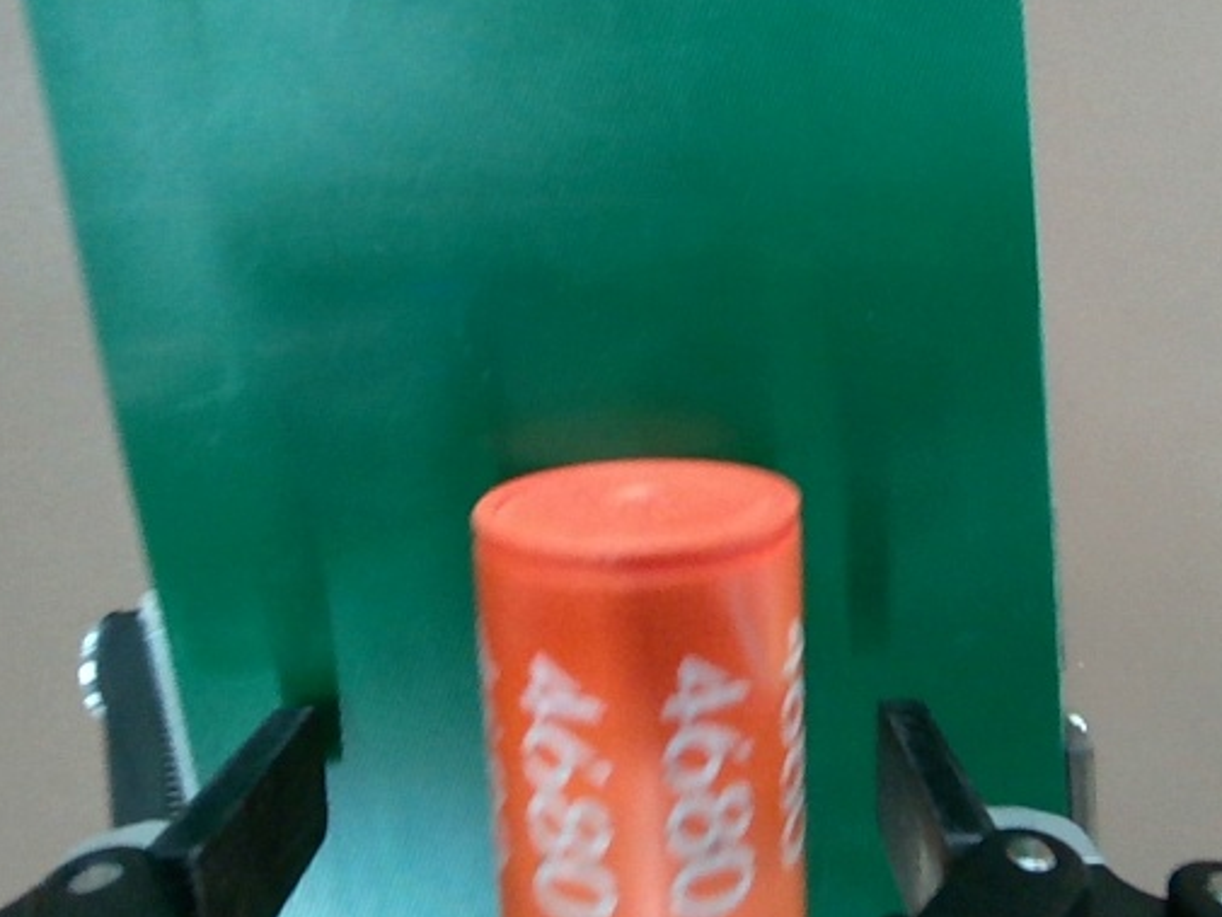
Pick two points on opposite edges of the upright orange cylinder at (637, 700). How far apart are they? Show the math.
True size ≈ 4.5 cm
Edges: (485, 702), (804, 698)
Size in pixels = √((804 - 485)² + (702 - 698)²) = 319 px
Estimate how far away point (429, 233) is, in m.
0.144
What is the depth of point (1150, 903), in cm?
10.2
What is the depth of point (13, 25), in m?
0.192
